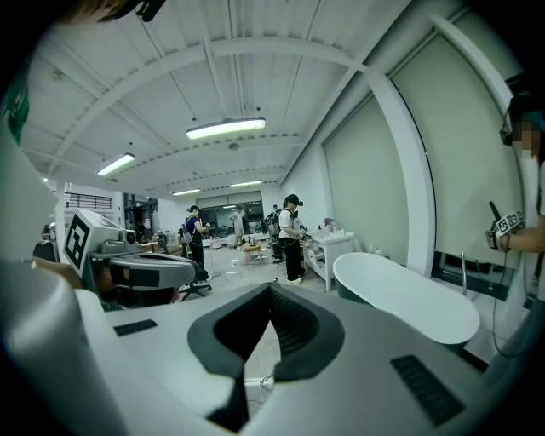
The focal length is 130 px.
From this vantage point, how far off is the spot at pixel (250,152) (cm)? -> 311.9 centimeters.
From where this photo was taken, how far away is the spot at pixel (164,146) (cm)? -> 199.6 centimeters.
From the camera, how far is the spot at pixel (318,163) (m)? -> 2.390 meters.
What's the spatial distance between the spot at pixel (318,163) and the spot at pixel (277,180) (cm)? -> 256.9 centimeters.
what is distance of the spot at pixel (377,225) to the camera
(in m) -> 1.394 meters.
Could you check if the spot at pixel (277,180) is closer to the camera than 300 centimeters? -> Nope.
